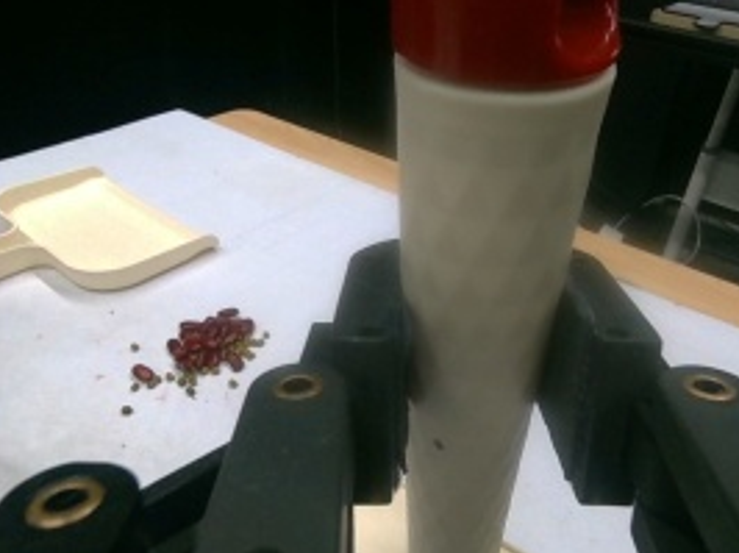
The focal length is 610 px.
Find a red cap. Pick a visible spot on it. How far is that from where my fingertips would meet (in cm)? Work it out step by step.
Where the fingertips would meet: at (469, 310), depth ≈ 11.2 cm
Red cap: at (507, 4), depth ≈ 5.5 cm
Forward = object depth - fingertip depth = 5.5 - 11.2 = -5.7 cm
Right of the fingertips ≈ -0.1 cm
Down from the fingertips ≈ -3.1 cm
Total distance = √(forward² + right² + down²) = √((-5.7)² + (-0.1)² + (-3.1)²) = 6.5 cm
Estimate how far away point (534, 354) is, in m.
0.087
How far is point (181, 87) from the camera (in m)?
1.395
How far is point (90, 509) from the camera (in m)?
0.056
